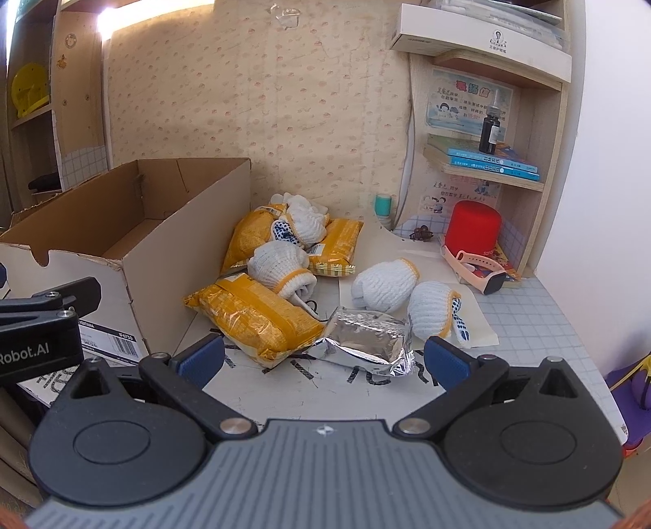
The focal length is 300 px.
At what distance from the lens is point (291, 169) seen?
1.579 feet

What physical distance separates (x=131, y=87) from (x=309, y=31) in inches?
13.29

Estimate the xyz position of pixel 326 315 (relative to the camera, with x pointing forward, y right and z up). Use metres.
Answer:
(0.322, 0.000, -0.054)

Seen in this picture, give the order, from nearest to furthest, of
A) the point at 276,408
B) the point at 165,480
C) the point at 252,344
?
the point at 165,480 < the point at 276,408 < the point at 252,344

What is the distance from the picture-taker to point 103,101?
41.1cm

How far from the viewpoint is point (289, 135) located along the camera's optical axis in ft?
1.474

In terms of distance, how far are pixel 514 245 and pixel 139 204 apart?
0.641m

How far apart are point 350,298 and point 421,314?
96 mm

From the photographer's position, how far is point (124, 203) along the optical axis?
0.430 metres

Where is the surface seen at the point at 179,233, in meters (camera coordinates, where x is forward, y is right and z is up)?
(0.250, -0.133, 0.028)

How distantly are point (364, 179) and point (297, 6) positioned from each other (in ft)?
1.013

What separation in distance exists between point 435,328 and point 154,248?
0.249 metres

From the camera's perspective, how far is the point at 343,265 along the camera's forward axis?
1.149ft

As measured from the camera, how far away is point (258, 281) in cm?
30.7

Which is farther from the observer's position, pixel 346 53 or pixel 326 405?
pixel 346 53

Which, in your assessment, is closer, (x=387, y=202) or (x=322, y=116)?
(x=322, y=116)

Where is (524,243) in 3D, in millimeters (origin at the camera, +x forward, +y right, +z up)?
(377, 289, 32)

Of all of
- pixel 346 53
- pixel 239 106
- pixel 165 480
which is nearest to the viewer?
pixel 165 480

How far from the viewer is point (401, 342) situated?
9.99 inches

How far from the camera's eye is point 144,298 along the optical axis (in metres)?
0.202

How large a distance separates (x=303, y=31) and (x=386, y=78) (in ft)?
0.481

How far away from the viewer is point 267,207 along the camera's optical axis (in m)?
0.430

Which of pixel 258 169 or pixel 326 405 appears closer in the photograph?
pixel 326 405
